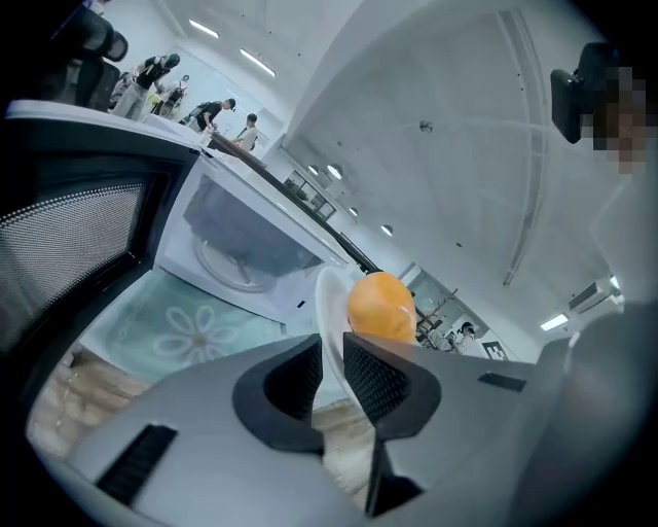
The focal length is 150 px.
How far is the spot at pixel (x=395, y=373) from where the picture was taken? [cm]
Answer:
6.2
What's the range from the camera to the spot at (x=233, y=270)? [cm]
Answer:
34.5
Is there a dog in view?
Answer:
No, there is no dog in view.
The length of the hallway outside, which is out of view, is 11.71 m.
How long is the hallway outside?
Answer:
11.71 m
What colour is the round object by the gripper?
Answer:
Orange
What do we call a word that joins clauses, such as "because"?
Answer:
A word that joins clauses is called a conjunction.
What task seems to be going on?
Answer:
A gripper seems to be handling a white dish with a round item near an open microwave.
